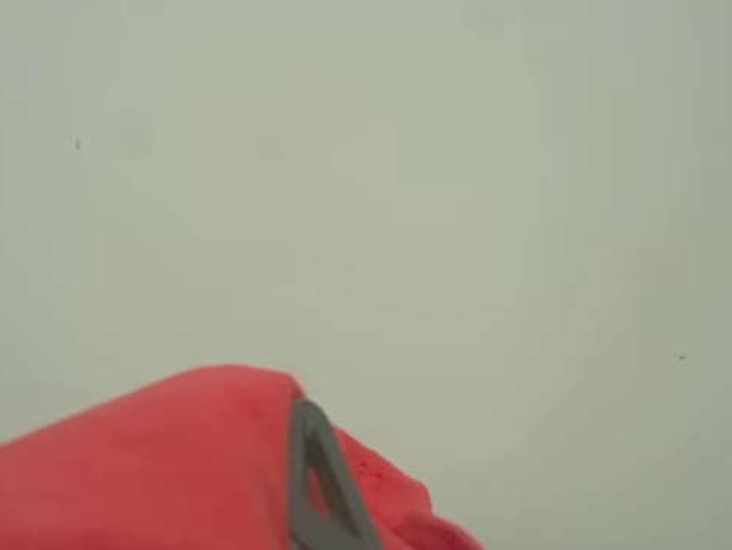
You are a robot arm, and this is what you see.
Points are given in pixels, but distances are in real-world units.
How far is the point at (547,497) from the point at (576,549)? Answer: 6.3 centimetres
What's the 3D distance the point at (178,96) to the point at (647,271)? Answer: 41.2 centimetres
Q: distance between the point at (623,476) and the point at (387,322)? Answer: 26.1 centimetres
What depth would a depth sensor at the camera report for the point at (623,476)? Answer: 67.8 centimetres
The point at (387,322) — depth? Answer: 64.9 centimetres
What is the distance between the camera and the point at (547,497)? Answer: 67.9 centimetres
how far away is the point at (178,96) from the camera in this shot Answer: 61.6 centimetres
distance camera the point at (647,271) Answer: 65.2 centimetres
